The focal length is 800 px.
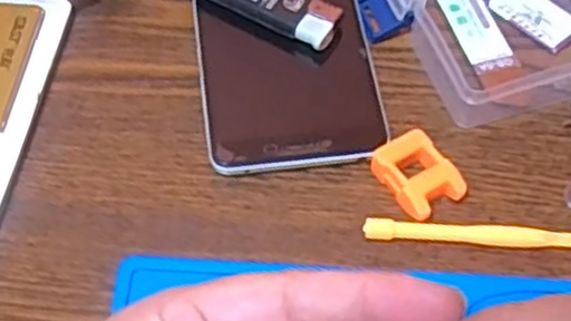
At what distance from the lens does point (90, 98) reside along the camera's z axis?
0.362 meters

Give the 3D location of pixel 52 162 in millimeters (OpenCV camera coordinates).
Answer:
(-100, 1, 341)

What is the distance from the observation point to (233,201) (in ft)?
1.088

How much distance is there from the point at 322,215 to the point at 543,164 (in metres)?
0.097

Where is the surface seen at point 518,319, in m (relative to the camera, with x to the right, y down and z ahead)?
(0.046, 0.031, 0.157)

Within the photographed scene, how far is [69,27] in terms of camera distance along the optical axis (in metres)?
0.383

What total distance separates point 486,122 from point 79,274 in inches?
7.33

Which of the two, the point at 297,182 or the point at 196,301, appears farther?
the point at 297,182

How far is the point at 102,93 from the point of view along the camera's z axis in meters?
0.364

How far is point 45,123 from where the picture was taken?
352 millimetres

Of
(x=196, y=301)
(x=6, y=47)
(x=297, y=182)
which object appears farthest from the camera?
(x=6, y=47)

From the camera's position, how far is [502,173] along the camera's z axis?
0.340 meters

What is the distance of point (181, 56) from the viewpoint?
14.79 inches

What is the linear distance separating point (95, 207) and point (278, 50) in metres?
0.113

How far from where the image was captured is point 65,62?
37.2 centimetres

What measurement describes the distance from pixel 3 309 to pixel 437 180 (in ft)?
0.586

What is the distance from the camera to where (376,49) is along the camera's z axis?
1.246 feet

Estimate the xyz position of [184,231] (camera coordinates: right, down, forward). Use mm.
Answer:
(-41, 29, 324)

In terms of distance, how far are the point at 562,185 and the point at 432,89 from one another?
7.1 cm

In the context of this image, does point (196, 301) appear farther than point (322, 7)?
No

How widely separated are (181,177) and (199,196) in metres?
0.012

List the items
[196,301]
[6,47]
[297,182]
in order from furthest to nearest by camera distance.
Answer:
[6,47] → [297,182] → [196,301]
